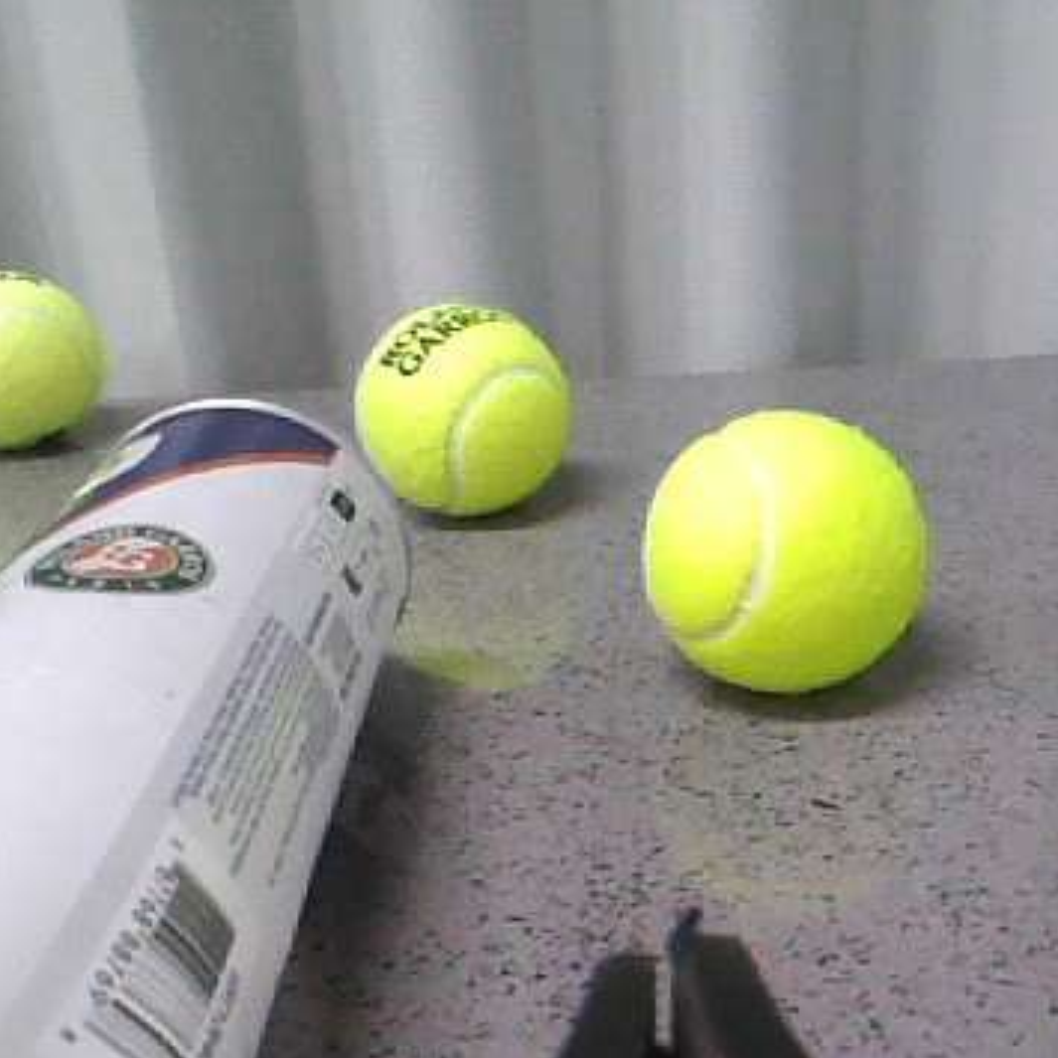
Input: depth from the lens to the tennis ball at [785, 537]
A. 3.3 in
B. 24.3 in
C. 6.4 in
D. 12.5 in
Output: D.
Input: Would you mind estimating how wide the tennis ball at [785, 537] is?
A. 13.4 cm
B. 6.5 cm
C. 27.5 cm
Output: B.
